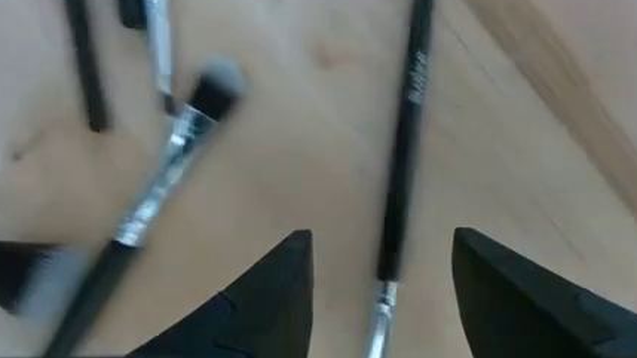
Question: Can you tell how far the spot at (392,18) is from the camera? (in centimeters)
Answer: Close to 12.0 cm.

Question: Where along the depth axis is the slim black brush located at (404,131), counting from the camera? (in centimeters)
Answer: 12.1 cm or so.

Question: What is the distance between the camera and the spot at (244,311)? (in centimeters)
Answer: It's about 6.8 cm away.

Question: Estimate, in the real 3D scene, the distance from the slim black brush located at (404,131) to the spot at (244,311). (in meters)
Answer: Close to 0.069 m.

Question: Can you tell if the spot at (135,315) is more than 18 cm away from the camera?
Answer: no

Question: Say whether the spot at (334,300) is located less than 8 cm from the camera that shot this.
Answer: no

